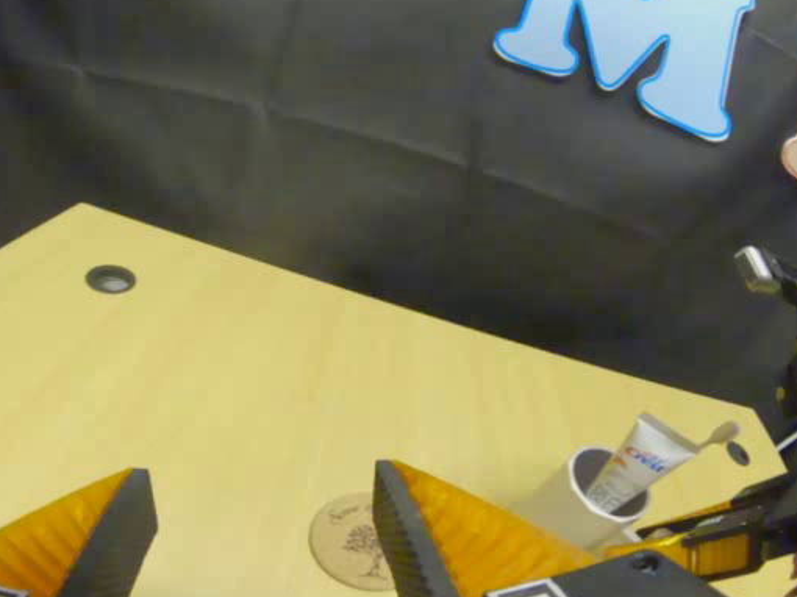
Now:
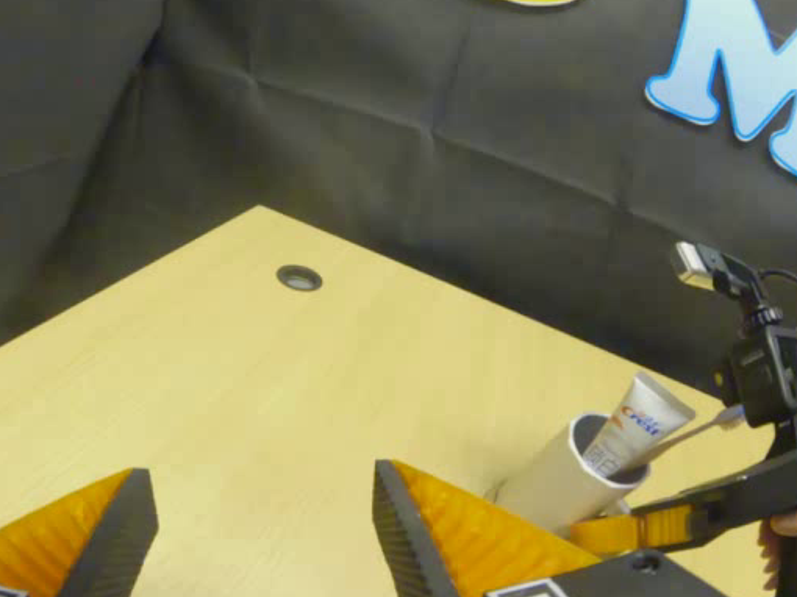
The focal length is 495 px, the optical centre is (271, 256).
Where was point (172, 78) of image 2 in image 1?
[4, 78]
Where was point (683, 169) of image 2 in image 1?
[540, 124]
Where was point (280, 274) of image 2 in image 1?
[91, 276]
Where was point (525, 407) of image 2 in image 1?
[370, 402]
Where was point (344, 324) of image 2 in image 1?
[156, 328]
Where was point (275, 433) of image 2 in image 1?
[63, 459]
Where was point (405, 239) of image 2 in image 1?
[243, 225]
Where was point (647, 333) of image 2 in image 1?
[523, 303]
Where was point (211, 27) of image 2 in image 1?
[36, 20]
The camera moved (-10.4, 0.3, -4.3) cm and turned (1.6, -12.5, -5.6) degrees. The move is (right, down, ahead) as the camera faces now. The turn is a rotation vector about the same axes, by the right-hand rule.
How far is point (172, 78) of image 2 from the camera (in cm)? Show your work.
Same point in image 1: (4, 78)
Lens distortion: too large to triangulate
Estimated depth ~ 102.4 cm
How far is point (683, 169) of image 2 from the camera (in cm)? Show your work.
Same point in image 1: (540, 124)
Lens distortion: too large to triangulate
Estimated depth ~ 61.8 cm
